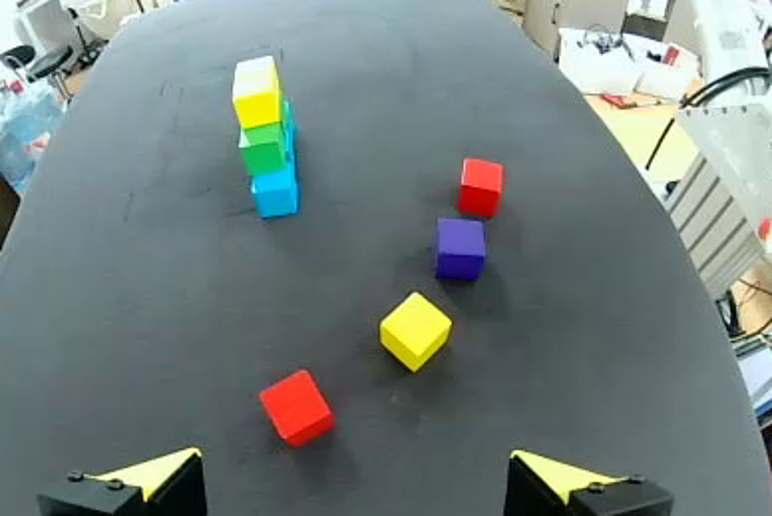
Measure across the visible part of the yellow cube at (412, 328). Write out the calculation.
Actual span: about 3.4 cm
Endpoints: (393, 310), (436, 350)
Apparent span = sqrt((436 - 393)^2 + (350 - 310)^2) = 59 px
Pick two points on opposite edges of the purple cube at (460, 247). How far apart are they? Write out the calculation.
Actual span: about 3.9 cm
Endpoints: (460, 220), (460, 277)
Apparent span = 277 - 220 = 57 px
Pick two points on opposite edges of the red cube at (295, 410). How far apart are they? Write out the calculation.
Actual span: about 3.1 cm
Endpoints: (273, 423), (321, 396)
Apparent span = sqrt((321 - 273)^2 + (423 - 396)^2) = 55 px
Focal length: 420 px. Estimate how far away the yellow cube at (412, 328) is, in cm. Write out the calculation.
Distance = focal length * actual span / apparent span = 420 * 3.4 / 59 = 24.2 cm
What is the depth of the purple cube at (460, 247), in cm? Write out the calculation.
Distance = focal length * actual span / apparent span = 420 * 3.9 / 57 = 28.7 cm
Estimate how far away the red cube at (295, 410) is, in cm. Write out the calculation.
Distance = focal length * actual span / apparent span = 420 * 3.1 / 55 = 23.7 cm
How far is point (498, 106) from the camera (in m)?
0.381
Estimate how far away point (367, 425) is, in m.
0.244
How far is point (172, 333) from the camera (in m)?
0.283
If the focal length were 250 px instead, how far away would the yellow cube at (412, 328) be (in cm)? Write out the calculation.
Distance = focal length * actual span / apparent span = 250 * 3.4 / 59 = 14.4 cm
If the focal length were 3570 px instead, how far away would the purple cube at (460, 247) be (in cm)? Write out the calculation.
Distance = focal length * actual span / apparent span = 3570 * 3.9 / 57 = 244.3 cm
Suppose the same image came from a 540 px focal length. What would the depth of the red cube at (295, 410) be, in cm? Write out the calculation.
Distance = focal length * actual span / apparent span = 540 * 3.1 / 55 = 30.4 cm
